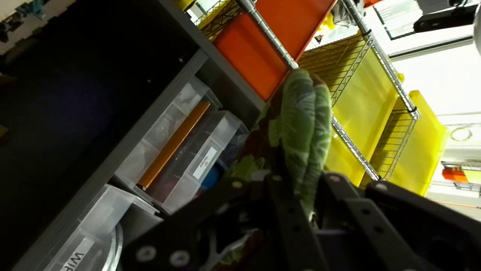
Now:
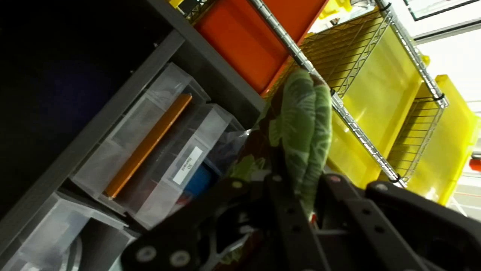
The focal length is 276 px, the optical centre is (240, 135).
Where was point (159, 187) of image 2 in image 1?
[182, 181]
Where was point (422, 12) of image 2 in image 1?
[398, 31]
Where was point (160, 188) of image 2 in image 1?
[182, 182]
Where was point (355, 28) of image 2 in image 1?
[341, 48]
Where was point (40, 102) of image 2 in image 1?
[66, 107]
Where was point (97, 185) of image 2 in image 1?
[132, 177]
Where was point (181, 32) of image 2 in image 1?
[205, 50]
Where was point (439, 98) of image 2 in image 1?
[412, 110]
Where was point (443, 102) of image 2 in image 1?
[416, 114]
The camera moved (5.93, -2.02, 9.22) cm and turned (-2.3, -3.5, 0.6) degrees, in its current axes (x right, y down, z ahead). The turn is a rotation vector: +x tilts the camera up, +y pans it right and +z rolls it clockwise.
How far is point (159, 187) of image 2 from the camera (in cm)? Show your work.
Match in image 1: (182, 181)
Lens distortion: small
Without the rotation = (182, 181) rotated by (2.3, 3.5, -0.6) degrees = (200, 170)
Shift in x = 200 - 159 = 41 px
Pixels from centre = 200 - 240 = -40 px
Depth = (focal length * move right - pixels from centre * move ahead) / shift = (276 * 5.93 - (-40) * 9.22) / 41 = (1636.68 - (-368.8)) / 41 = 2005.48 / 41 = 48.9 cm
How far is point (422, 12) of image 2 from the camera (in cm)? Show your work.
Match in image 1: (398, 31)
Lens distortion: small
Without the rotation = (398, 31) rotated by (2.3, 3.5, -0.6) degrees = (423, 12)
Shift in x = 423 - 422 = 1 px, too small to triangulate
Depth by eye ≈ 271.4 cm
